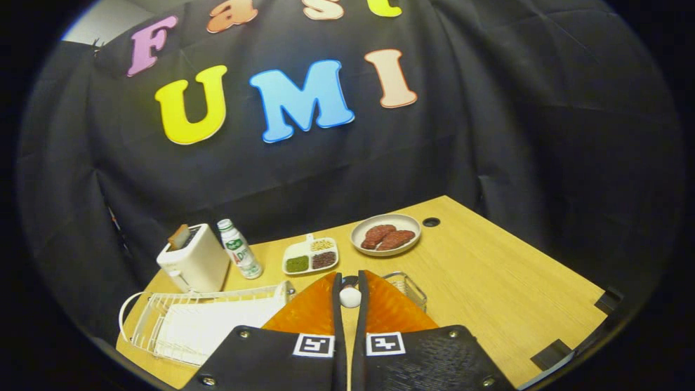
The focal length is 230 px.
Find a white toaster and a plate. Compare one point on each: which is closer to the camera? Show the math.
White toaster: pixel (194, 264), depth ≈ 40.9 cm
Plate: pixel (406, 224), depth ≈ 65.6 cm
Comparison: 40.9 < 65.6
Answer: white toaster
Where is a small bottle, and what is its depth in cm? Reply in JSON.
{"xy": [240, 253], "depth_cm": 49.2}
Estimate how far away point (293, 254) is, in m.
0.614
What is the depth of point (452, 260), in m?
0.468
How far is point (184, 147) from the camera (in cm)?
68.4
